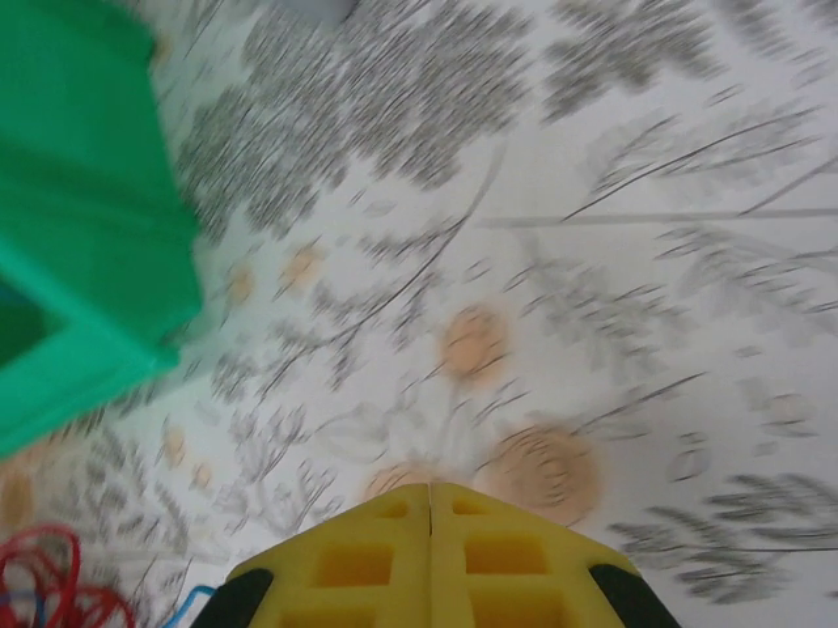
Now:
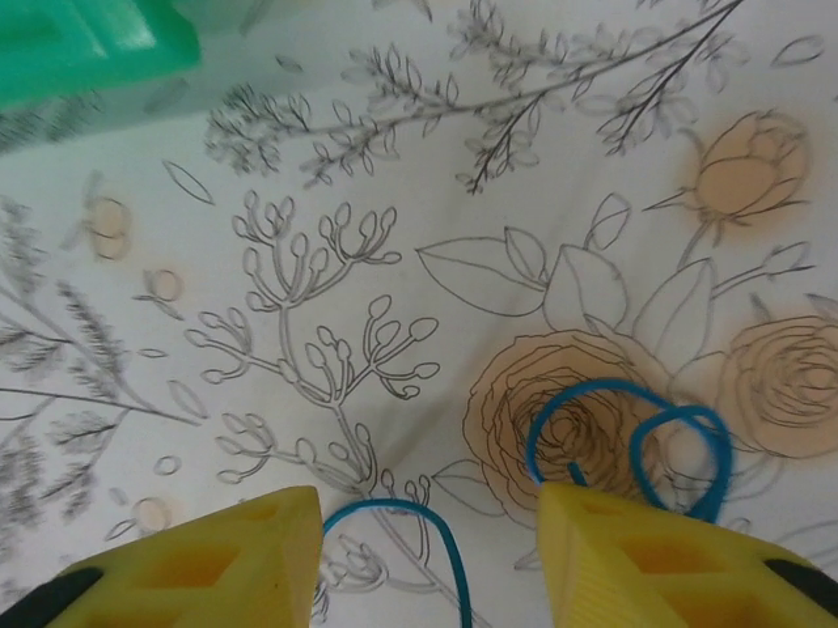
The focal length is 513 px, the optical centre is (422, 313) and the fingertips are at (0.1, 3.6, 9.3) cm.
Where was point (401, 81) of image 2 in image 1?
[292, 335]
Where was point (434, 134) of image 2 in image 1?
[312, 361]
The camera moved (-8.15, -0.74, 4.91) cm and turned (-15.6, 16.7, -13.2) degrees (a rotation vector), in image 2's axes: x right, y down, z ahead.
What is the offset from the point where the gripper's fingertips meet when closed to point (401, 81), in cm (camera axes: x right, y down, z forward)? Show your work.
Match in image 1: (292, 335)
Lens distortion: small
Corrected for the turn = (292, 335) rotated by (15.6, -16.7, 13.2) degrees = (122, 131)
Disparity in x = 122 − 401 = -279 px
Pixels from centre = 122 − 422 = -300 px
Depth = (focal length × move right − pixels from centre × move ahead) ÷ disparity = (513 × (-8.15) − (-300) × 4.91) ÷ (-279) = (-4180.95 − (-1473)) ÷ (-279) = -2707.95 ÷ (-279) = 9.7 cm
Right of the camera = (x − centre x) × depth ÷ focal length = (401 − 422) × 9.7 ÷ 513 = -0.4 cm
Down from the camera = (y − centre y) × depth ÷ focal length = (81 − 313) × 9.7 ÷ 513 = -4.4 cm
From the fingertips = (right, down, depth) − fingertips = (-0.4, -4.4, 9.7) − (0.1, 3.6, 9.3) = (-0.5, -8.0, 0.4) cm
Between the fingers? no
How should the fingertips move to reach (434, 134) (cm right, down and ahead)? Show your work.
Match in image 1: (312, 361)
Lens distortion: small
Corrected for the turn = (312, 361) rotated by (15.6, -16.7, 13.2) degrees = (144, 168)
Disparity in x = 144 − 434 = -290 px
Pixels from centre = 144 − 422 = -278 px
Depth = (focal length × move right − pixels from centre × move ahead) ÷ disparity = (513 × (-8.15) − (-278) × 4.91) ÷ (-290) = (-4180.95 − (-1364.98)) ÷ (-290) = -2815.97 ÷ (-290) = 9.7 cm
Right of the camera = (x − centre x) × depth ÷ focal length = (434 − 422) × 9.7 ÷ 513 = 0.2 cm
Down from the camera = (y − centre y) × depth ÷ focal length = (134 − 313) × 9.7 ÷ 513 = -3.4 cm
From the fingertips = (right, down, depth) − fingertips = (0.2, -3.4, 9.7) − (0.1, 3.6, 9.3) = (0.1, -7.0, 0.4) cm
Between the fingers? no
